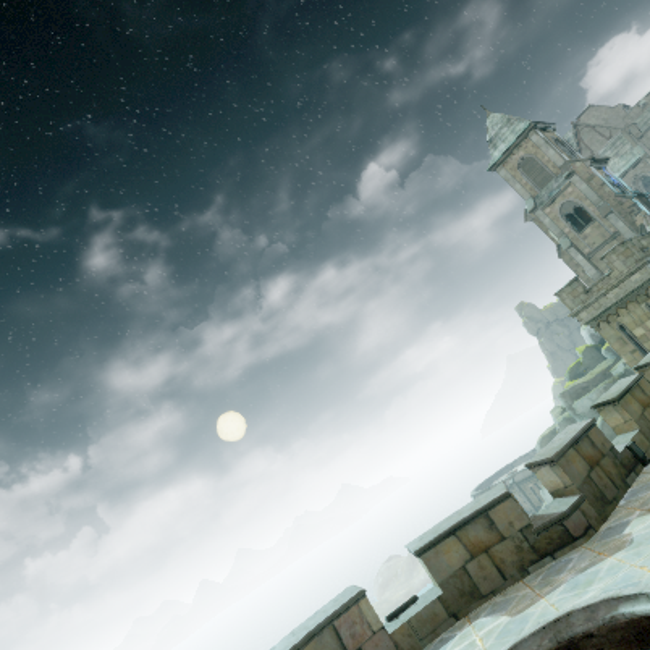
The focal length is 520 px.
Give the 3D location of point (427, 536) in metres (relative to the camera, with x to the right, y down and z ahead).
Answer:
(2.06, 4.32, 10.78)

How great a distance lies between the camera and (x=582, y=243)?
48159 millimetres

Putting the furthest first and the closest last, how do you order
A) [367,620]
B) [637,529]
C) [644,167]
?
[644,167] → [367,620] → [637,529]

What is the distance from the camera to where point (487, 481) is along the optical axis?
77.7 metres

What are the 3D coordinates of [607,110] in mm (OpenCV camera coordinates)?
(41493, -31778, 80080)

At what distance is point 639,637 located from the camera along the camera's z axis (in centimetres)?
696

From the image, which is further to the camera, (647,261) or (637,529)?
(647,261)

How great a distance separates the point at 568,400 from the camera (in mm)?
43846

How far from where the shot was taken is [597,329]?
26.9m

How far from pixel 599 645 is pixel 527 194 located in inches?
1947

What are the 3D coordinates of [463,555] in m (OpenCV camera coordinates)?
(2.68, 4.53, 10.39)

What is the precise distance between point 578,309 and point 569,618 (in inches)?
872

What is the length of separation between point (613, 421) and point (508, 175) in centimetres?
4319

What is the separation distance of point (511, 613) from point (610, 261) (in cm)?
2133

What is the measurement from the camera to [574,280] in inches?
1062

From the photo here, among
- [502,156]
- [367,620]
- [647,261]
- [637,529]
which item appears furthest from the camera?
[502,156]

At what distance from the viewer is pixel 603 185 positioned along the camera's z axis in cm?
4670

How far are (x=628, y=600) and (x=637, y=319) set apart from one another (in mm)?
21951

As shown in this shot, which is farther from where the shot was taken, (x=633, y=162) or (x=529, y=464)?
(x=633, y=162)

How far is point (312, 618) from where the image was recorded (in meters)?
9.75

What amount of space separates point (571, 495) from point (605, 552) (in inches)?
69.9

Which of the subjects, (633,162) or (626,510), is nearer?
(626,510)

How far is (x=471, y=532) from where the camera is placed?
413 inches
